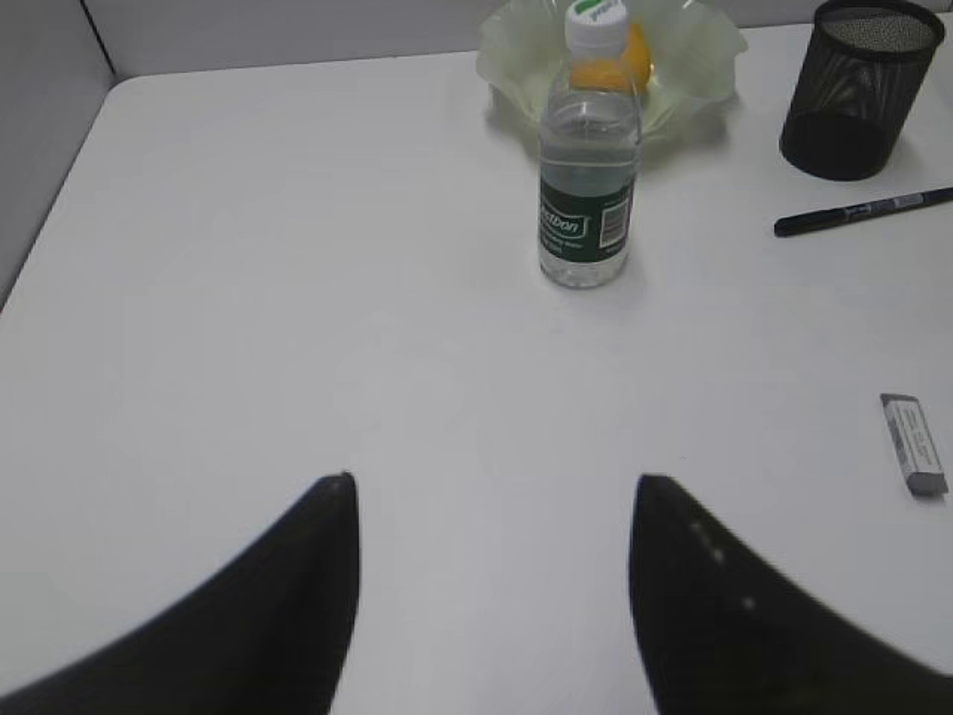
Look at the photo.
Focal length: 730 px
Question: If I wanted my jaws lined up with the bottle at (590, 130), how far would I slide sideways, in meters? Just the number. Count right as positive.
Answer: +0.06

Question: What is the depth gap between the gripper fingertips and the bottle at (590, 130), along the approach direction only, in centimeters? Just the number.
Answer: 31

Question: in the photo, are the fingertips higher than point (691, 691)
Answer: yes

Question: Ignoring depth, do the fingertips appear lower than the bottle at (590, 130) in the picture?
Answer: yes

